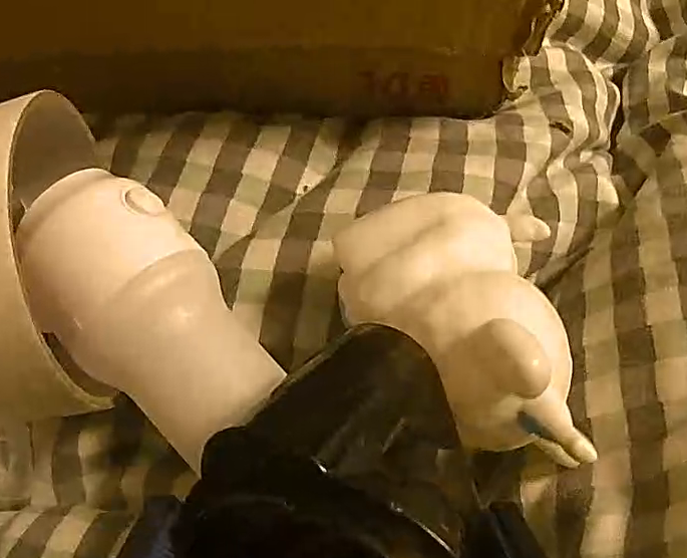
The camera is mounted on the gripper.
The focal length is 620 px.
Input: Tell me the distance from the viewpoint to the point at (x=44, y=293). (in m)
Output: about 0.131 metres
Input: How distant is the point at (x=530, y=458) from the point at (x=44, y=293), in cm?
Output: about 12.3 centimetres
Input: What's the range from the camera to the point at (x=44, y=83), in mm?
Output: about 186 millimetres
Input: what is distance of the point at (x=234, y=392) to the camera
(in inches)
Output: about 5.1 inches
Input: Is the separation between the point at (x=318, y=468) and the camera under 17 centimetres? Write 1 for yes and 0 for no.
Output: 1
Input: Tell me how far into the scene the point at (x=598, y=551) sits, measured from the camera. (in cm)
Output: about 11.5 centimetres
